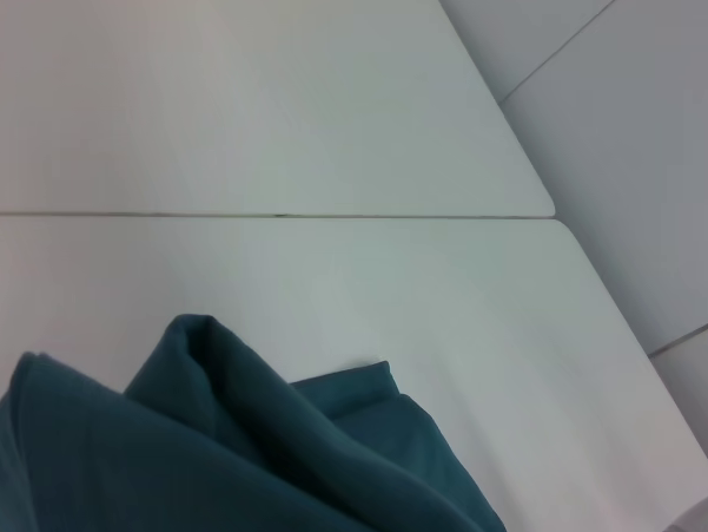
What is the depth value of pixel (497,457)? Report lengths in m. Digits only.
0.578

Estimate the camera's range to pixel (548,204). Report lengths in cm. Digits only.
90.0

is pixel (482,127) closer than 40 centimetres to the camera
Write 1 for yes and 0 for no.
0

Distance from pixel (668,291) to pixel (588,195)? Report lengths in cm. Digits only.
15.0

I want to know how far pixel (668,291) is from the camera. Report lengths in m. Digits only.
0.844

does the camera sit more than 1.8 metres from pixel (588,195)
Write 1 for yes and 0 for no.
0

